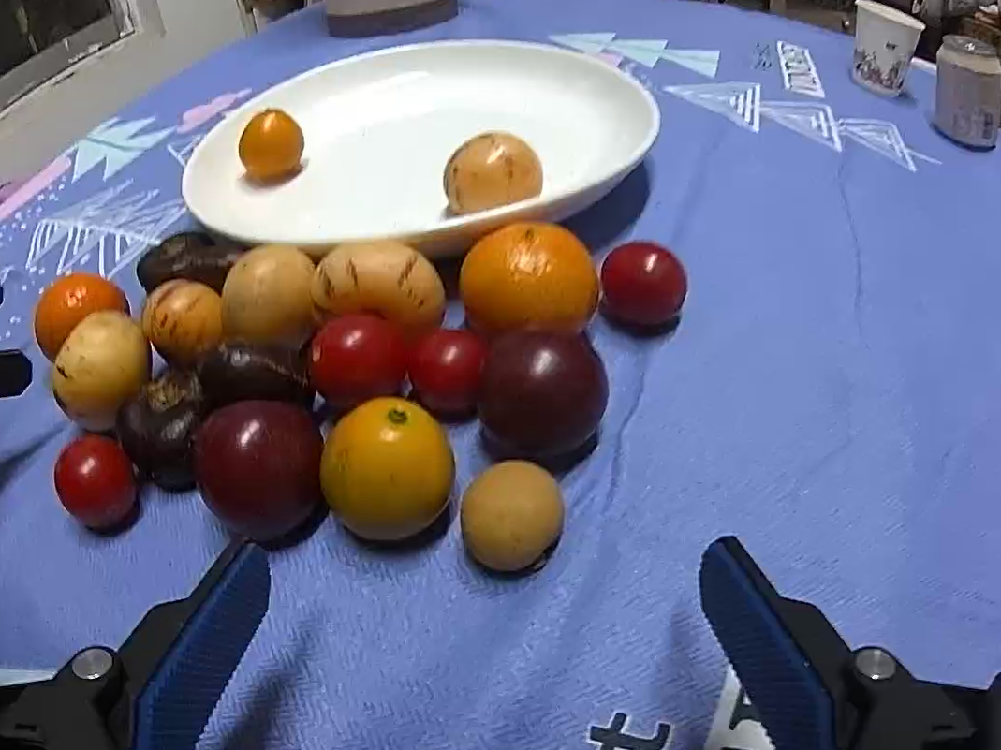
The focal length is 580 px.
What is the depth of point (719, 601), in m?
0.102
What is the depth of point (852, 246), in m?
0.237
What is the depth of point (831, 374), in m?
0.188
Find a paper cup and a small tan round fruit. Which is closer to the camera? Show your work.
Paper cup: pixel (890, 33), depth: about 34.4 cm
Small tan round fruit: pixel (509, 507), depth: about 14.2 cm
Depths: 14.2 < 34.4
Closer to the camera: small tan round fruit
